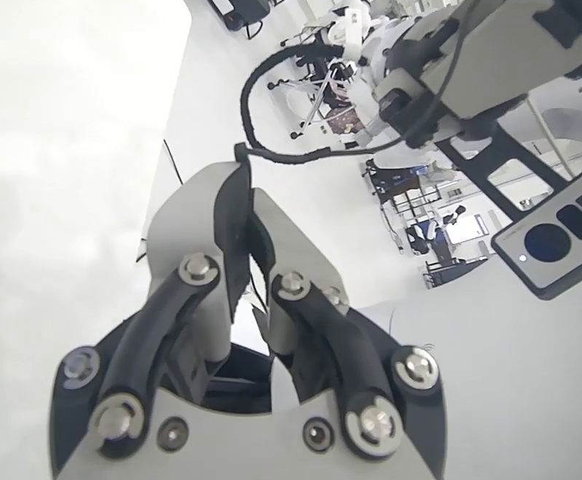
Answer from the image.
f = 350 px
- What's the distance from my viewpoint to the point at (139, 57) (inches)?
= 15.2
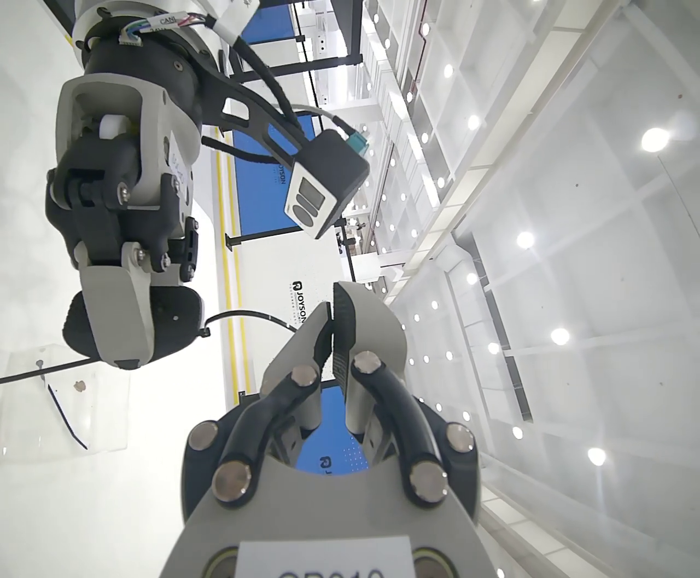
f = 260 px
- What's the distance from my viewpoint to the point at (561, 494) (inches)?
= 105.1
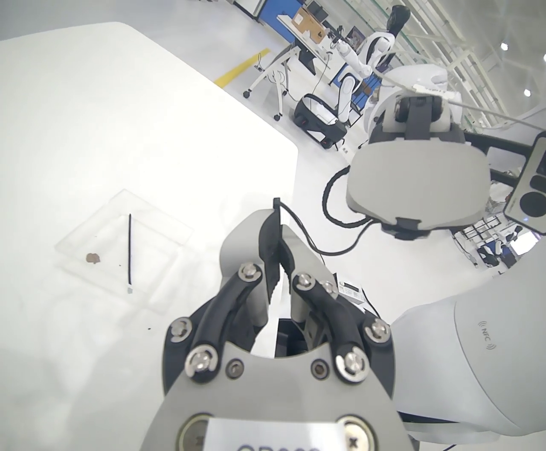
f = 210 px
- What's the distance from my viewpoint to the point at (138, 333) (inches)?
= 7.9
